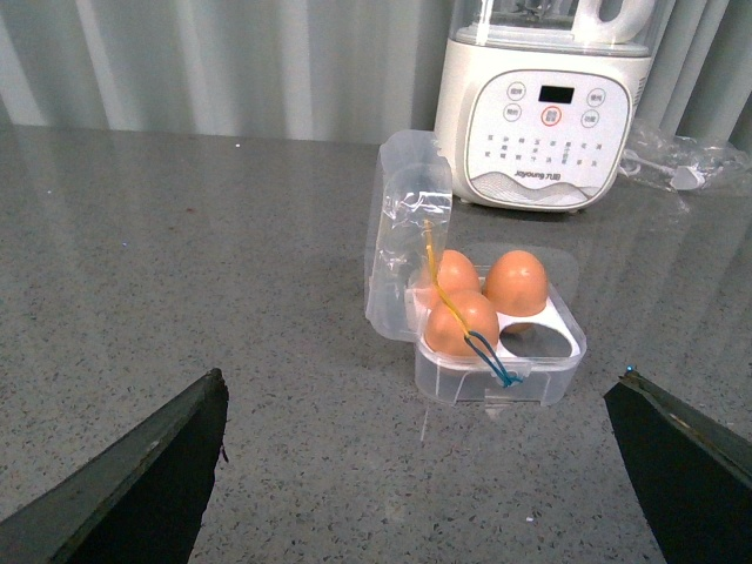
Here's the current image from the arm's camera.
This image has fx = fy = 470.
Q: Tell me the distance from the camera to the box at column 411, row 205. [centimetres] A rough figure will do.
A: 23 centimetres
